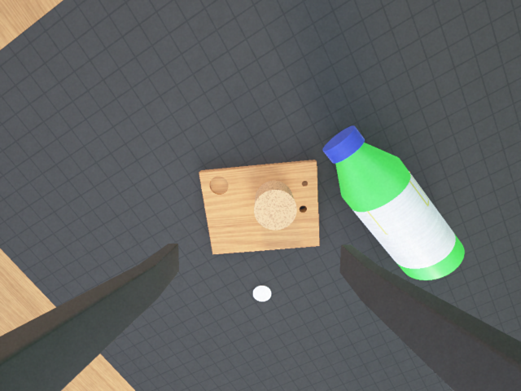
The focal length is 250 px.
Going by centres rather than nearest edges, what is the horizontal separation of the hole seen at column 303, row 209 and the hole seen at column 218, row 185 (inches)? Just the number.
3
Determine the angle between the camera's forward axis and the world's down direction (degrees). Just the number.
17
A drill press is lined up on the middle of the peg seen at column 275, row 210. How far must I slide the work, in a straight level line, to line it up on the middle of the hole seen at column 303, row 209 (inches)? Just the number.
1
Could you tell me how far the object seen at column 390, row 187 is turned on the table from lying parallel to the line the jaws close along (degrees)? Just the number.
48
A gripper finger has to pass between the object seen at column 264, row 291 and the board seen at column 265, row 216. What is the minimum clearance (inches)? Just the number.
2
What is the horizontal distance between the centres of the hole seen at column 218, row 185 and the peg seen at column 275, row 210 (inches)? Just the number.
2
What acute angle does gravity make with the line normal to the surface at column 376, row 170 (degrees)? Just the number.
28
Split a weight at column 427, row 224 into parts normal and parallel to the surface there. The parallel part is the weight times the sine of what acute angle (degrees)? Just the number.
20
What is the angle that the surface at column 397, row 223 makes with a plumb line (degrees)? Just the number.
72
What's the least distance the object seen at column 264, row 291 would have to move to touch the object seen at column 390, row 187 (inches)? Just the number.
5
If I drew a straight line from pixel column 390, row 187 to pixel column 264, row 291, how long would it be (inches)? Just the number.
7
